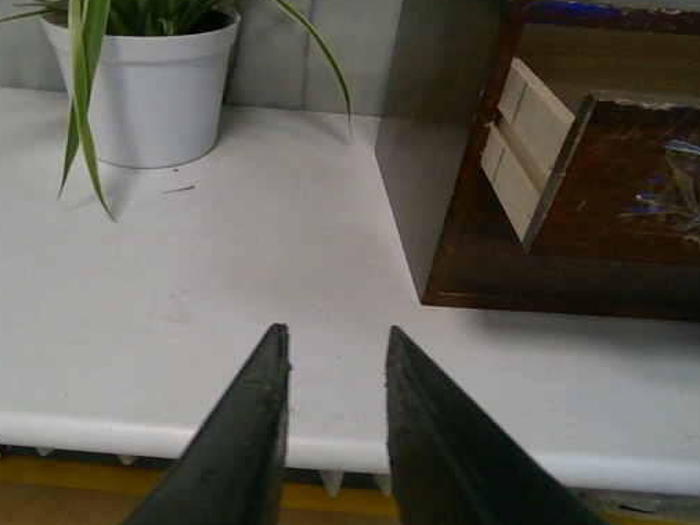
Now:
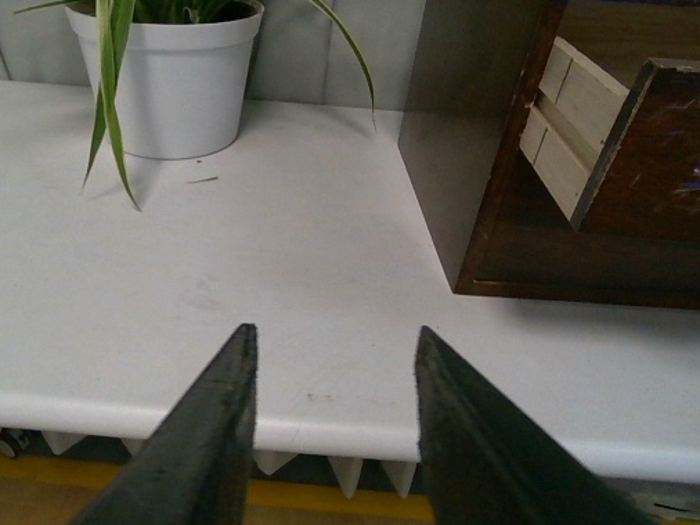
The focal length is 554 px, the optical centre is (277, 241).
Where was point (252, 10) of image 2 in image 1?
[228, 19]
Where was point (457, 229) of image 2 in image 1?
[425, 241]
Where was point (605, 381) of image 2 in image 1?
[564, 392]
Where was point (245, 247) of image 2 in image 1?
[218, 258]
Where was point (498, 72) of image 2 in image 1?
[461, 90]
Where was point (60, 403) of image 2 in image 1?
[29, 419]
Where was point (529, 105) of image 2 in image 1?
[489, 125]
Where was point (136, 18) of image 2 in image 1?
[111, 30]
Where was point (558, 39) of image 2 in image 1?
[515, 61]
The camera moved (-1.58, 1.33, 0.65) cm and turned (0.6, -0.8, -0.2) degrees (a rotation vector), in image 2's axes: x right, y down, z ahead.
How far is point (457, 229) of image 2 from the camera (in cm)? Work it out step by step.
In image 1: (425, 241)
Lens distortion: small
With the camera's turn undone = (425, 241) rotated by (-0.6, 0.8, 0.2) degrees = (433, 247)
Disparity in x = 433 - 457 = -24 px
Pixels from centre = 433 - 277 = 156 px
Depth = (focal length · move right - pixels from centre · move ahead) / disparity = (554 · (-1.58) - 156 · 0.65) / (-24) = (-875.32 - 101.4) / (-24) = -976.72 / (-24) = 40.7 cm
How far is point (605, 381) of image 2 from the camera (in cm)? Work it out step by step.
In image 1: (564, 392)
Lens distortion: small
With the camera's turn undone = (564, 392) rotated by (-0.6, 0.8, 0.2) degrees = (574, 400)
Disparity in x = 574 - 605 = -31 px
Pixels from centre = 574 - 277 = 297 px
Depth = (focal length · move right - pixels from centre · move ahead) / disparity = (554 · (-1.58) - 297 · 0.65) / (-31) = (-875.32 - 193.05) / (-31) = -1068.37 / (-31) = 34.5 cm
